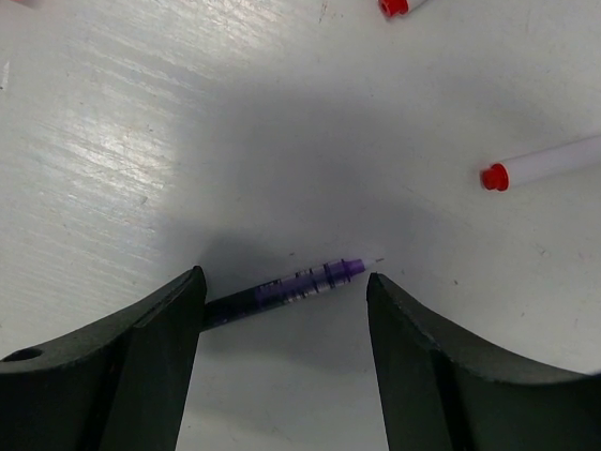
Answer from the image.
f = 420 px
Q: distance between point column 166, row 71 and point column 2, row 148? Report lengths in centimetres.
approximately 5.8 cm
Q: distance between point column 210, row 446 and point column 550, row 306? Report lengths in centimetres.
approximately 15.4 cm
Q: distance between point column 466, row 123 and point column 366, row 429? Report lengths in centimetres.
approximately 13.3 cm
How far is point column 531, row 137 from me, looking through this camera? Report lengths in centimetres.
approximately 14.4 cm
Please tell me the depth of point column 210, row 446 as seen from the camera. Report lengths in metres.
approximately 0.179 m
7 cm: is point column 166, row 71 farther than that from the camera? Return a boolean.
true
